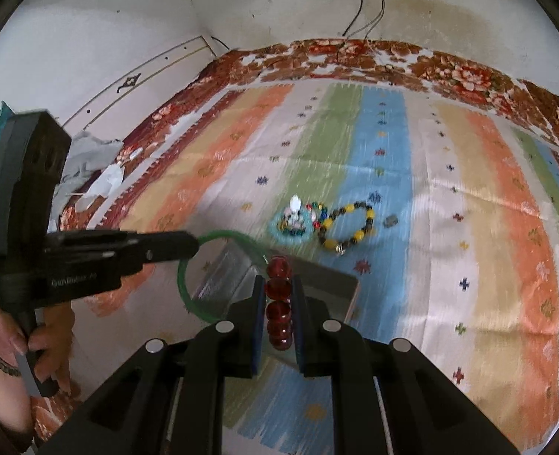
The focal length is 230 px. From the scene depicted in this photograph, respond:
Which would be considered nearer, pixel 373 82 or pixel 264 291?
pixel 264 291

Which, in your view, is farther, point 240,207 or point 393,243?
point 240,207

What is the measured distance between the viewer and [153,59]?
0.77 meters

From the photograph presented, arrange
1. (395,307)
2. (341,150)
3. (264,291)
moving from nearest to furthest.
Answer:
(264,291)
(395,307)
(341,150)

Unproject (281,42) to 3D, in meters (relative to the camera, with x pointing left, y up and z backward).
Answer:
(-0.014, 0.996, -0.928)

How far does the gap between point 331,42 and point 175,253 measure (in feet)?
3.80

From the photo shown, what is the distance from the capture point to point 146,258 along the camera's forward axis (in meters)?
0.13

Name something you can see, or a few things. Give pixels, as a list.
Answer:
- red bead bracelet (278,289)

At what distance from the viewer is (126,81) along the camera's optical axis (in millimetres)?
703

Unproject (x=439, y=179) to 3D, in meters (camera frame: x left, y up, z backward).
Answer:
(-0.278, 0.083, -0.318)

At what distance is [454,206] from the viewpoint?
0.932ft

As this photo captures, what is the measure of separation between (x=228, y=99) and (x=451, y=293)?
808 millimetres

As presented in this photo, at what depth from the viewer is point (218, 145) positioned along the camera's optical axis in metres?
0.50

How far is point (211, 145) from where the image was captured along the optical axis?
513mm

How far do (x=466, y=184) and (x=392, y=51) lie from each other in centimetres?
78.3

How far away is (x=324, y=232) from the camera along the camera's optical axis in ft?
1.02

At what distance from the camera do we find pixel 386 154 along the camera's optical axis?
14.77 inches

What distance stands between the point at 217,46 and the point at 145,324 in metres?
1.45
